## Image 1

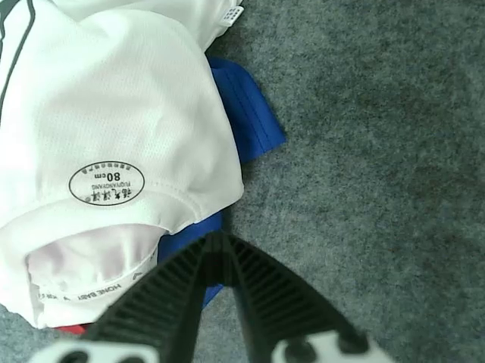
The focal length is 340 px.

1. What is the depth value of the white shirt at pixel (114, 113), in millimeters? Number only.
153
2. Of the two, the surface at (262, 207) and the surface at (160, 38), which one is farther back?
surface at (262, 207)
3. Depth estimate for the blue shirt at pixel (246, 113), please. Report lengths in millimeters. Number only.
222
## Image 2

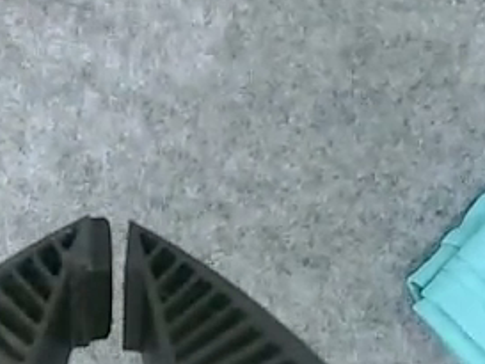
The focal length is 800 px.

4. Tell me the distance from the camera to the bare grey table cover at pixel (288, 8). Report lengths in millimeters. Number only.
295
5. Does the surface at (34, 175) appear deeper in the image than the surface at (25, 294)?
Yes.
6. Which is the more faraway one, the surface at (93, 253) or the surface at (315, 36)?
surface at (315, 36)
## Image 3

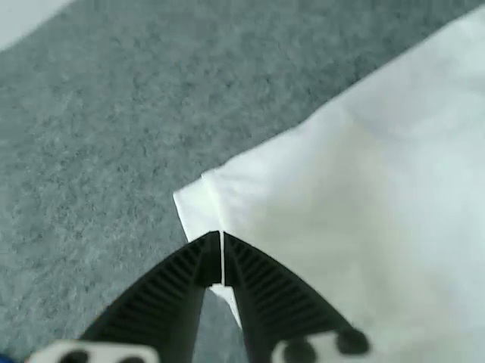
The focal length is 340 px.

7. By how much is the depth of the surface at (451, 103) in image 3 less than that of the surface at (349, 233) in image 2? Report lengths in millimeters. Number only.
115
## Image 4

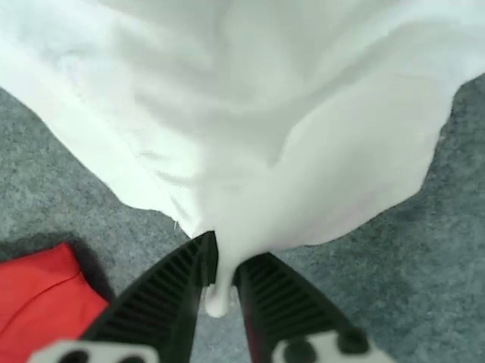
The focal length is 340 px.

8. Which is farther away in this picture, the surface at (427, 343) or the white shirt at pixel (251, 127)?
surface at (427, 343)
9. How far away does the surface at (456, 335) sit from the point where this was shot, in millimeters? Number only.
210
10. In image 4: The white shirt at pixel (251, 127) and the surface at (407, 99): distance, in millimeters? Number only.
73
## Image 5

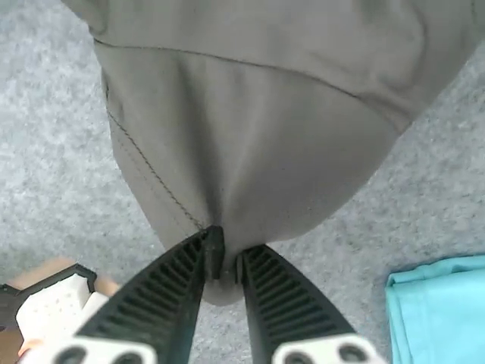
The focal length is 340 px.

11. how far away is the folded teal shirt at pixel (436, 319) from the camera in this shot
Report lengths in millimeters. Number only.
242
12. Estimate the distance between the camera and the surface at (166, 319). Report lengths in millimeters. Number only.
86
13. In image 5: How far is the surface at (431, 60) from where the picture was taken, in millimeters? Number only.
172
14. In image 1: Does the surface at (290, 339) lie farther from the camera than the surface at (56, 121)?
No.
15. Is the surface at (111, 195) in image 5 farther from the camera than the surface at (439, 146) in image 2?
No.
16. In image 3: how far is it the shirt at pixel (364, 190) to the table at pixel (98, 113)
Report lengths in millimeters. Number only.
210
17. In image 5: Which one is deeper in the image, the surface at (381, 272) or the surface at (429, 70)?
surface at (381, 272)
